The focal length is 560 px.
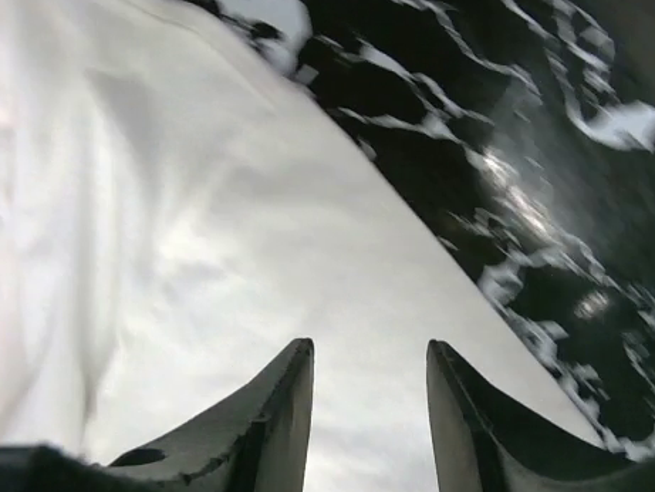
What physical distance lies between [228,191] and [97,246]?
0.067 meters

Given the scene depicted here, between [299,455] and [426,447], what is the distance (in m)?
0.153

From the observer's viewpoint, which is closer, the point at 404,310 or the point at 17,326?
the point at 404,310

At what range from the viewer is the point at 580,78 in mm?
198

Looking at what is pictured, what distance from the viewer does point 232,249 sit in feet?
0.801

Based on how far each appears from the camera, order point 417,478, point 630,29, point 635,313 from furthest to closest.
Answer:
point 417,478 → point 635,313 → point 630,29

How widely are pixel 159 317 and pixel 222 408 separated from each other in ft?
0.563

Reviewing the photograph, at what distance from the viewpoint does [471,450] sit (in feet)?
0.272

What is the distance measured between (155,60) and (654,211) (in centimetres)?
20.2

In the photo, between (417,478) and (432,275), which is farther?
(417,478)

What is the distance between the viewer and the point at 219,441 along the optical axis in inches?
3.24

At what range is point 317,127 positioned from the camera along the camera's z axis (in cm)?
22.1

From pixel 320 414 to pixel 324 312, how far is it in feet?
0.177

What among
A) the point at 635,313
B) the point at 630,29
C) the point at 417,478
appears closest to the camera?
the point at 630,29

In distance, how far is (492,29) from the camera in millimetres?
199

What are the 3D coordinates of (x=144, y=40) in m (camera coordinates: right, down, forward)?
(-0.069, -0.078, 0.223)

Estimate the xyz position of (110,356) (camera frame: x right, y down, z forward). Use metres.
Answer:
(-0.103, 0.053, 0.270)

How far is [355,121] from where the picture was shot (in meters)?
0.218

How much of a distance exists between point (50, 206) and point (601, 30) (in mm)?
233

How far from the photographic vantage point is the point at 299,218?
9.23 inches

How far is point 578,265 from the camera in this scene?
21.9 centimetres

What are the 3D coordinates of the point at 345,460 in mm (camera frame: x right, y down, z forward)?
(9, 106, 269)
